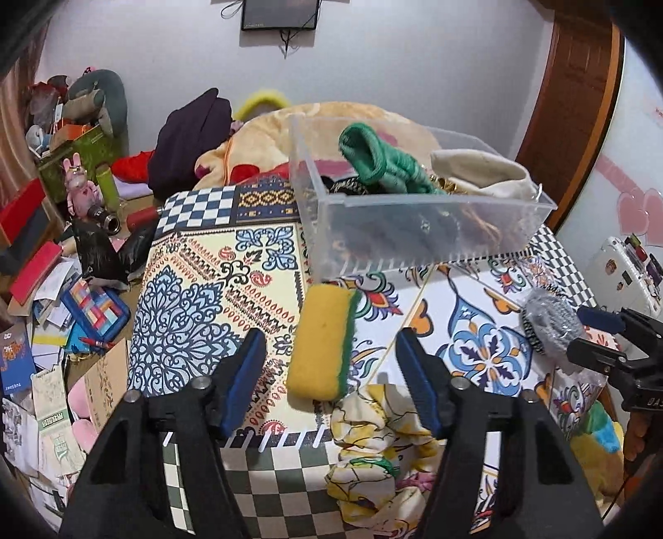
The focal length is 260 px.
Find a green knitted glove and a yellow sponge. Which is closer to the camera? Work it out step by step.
Green knitted glove: pixel (381, 163), depth ≈ 15.0 cm
Yellow sponge: pixel (325, 330), depth ≈ 12.6 cm
Compare the depths: 12.6 < 15.0
Closer: yellow sponge
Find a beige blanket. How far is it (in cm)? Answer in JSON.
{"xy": [261, 143], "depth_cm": 63.2}
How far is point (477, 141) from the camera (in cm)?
27.7
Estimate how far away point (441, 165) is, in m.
0.245
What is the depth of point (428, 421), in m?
0.068
